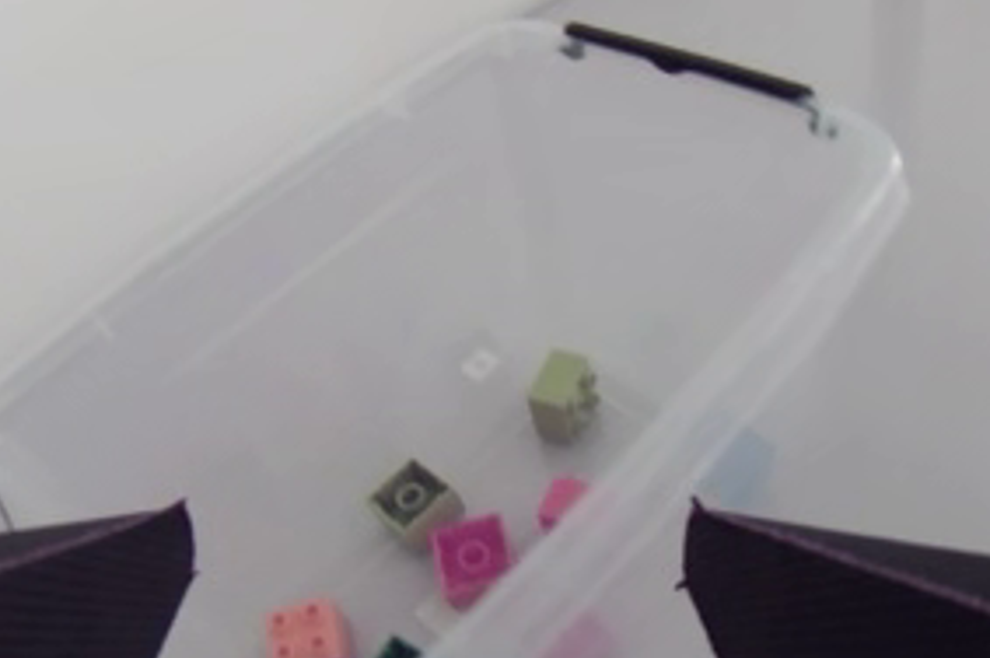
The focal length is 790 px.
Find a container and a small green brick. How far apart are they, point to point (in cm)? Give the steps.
Container: pixel (620, 211), depth ≈ 33.3 cm
Small green brick: pixel (564, 397), depth ≈ 36.0 cm
Difference across the image ≈ 8.5 cm
Depth difference = 36.0 - 33.3 = 2.7 cm
Distance = √(difference across the image² + depth difference²) = √(8.5² + 2.7²) = 8.9 cm
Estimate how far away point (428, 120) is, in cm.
31.4
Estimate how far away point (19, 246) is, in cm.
49.8
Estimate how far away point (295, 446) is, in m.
0.324
